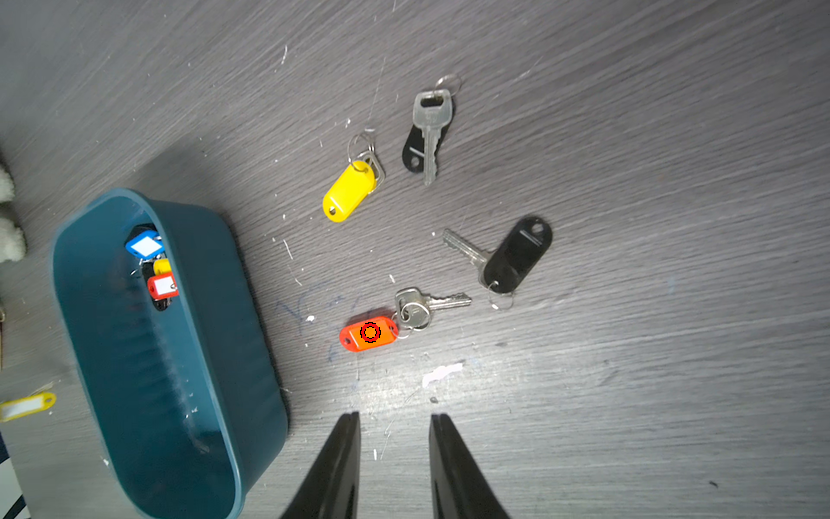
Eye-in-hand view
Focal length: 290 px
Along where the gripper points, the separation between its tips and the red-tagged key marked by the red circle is 111 mm.
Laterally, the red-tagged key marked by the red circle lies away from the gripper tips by 27 mm to the left.
